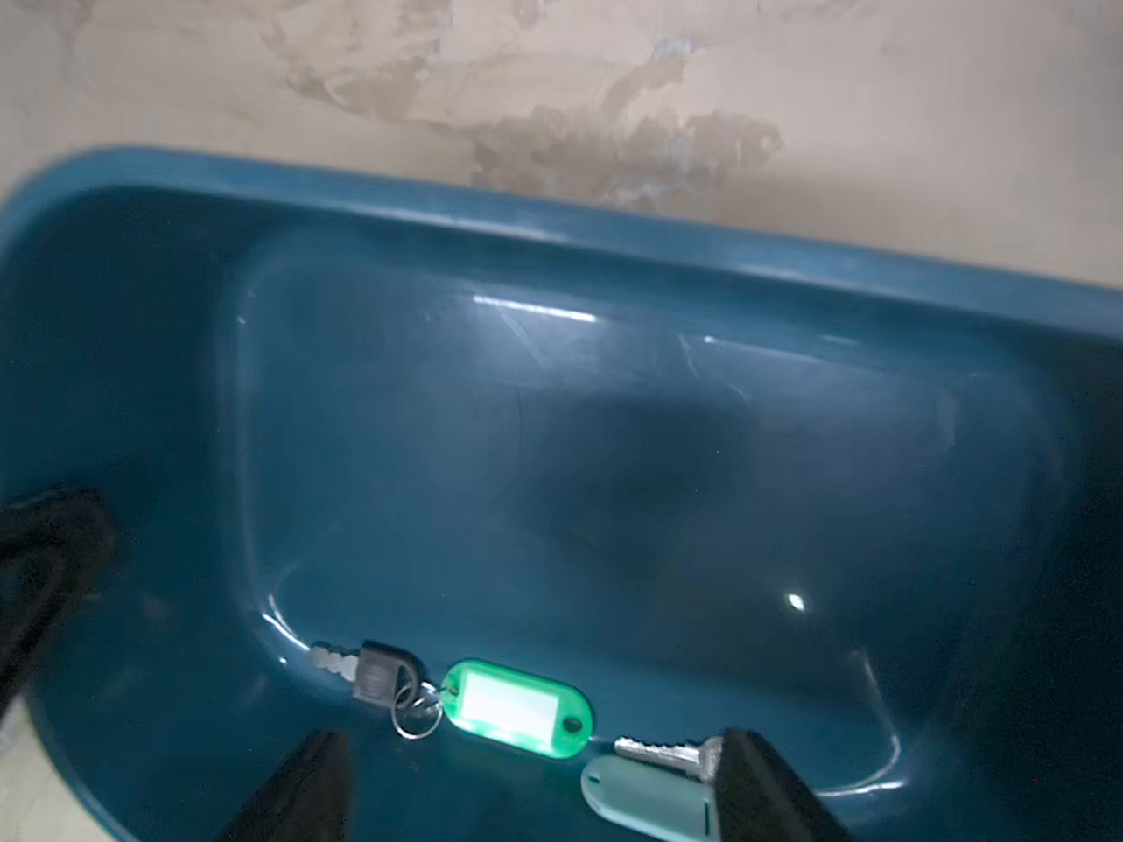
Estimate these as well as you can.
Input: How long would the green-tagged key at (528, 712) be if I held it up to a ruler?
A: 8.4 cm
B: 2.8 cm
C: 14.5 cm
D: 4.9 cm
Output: D
